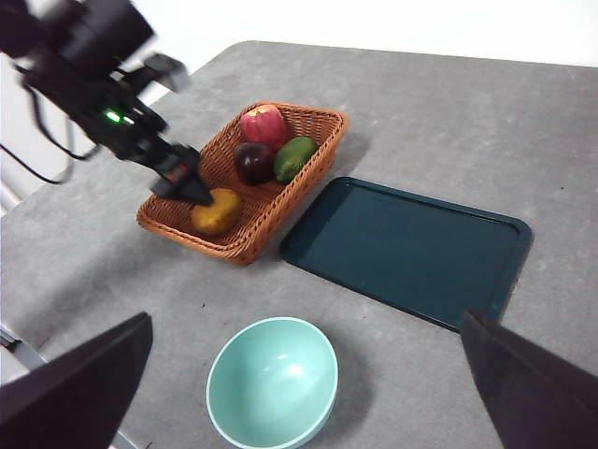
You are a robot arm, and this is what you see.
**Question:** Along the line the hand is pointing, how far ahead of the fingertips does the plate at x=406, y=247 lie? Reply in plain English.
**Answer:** For the fingertips to be even with the plate at x=406, y=247, the arm must advance 0.355 m.

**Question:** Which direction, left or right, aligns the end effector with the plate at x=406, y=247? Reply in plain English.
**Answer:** To reach the plate at x=406, y=247, the hand has to go right.

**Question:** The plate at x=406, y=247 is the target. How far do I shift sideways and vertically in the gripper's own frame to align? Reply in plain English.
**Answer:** In the gripper's own frame, pointing the fingers straight at the plate at x=406, y=247 calls for a shift of 0.120 m right and 0.137 m down.

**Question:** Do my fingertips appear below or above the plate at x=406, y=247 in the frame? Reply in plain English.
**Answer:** The fingertips appear below the plate at x=406, y=247 in the frame.

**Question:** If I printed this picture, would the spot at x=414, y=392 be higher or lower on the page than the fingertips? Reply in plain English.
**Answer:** The spot at x=414, y=392 is lower in the picture.

